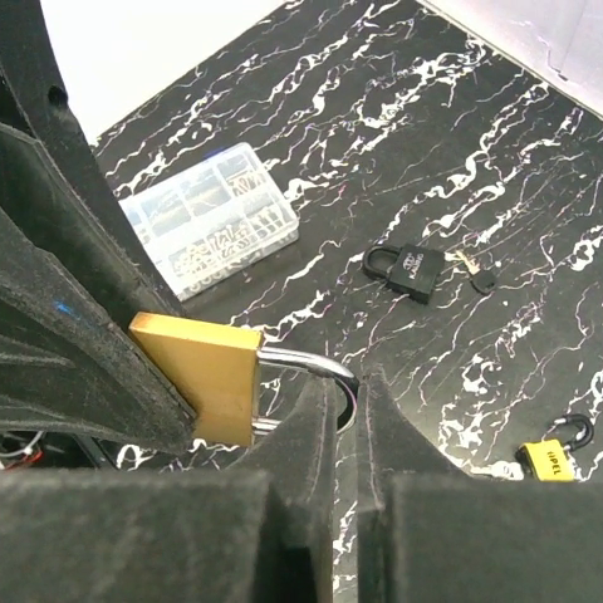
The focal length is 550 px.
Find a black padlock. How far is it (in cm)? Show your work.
Position in the image: (410, 277)
Edges: (391, 288), (411, 245)
Span in pixels = sqrt((411 - 391)^2 + (288 - 245)^2) = 47 px
Actual span ≈ 5.3 cm
Depth = focal length * actual span / span in pixels = 550 * 5.3 / 47 = 62.0 cm
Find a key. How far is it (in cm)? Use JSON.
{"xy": [484, 279], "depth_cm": 61.4}
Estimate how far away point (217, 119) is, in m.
0.721
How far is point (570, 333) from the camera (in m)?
0.585
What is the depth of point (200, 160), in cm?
69.6
